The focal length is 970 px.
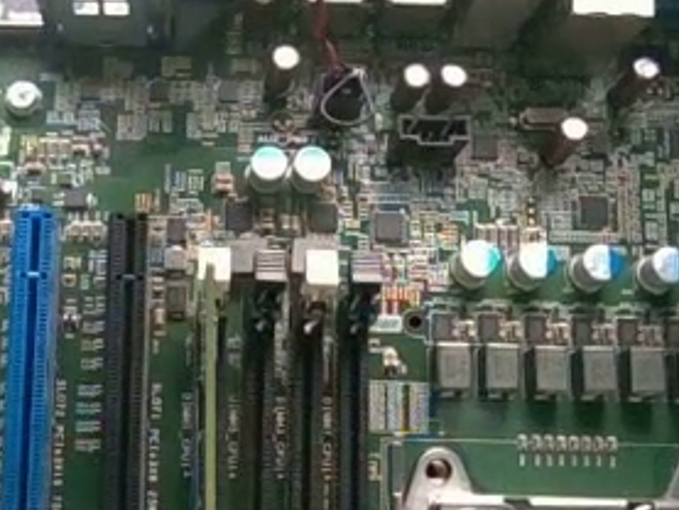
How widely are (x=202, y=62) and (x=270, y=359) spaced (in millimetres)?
72

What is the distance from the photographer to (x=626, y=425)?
0.221 metres

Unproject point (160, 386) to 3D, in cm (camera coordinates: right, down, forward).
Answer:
(-3.9, 2.8, 20.7)

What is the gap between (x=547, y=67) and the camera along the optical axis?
0.239 metres

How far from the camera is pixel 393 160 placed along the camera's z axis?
0.227 meters

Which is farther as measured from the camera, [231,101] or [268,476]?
[231,101]

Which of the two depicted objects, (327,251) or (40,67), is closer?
(327,251)

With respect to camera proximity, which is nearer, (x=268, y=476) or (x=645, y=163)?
(x=268, y=476)

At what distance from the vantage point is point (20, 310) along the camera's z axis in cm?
19.8

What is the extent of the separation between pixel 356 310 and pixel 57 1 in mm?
92

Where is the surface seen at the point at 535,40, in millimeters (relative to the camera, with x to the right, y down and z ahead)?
(42, -46, 231)

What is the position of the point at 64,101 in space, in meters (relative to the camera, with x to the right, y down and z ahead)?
(-0.063, -0.035, 0.221)

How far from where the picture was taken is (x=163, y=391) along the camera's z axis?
0.677ft

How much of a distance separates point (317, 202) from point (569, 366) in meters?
0.066

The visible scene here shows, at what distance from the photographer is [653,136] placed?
0.241 metres

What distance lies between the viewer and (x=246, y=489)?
202 millimetres

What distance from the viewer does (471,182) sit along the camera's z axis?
0.757 ft

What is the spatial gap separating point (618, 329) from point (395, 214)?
0.055 m

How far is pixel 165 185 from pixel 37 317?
4.3 centimetres

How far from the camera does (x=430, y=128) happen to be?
223 millimetres

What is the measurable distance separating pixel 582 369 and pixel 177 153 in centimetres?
10.1
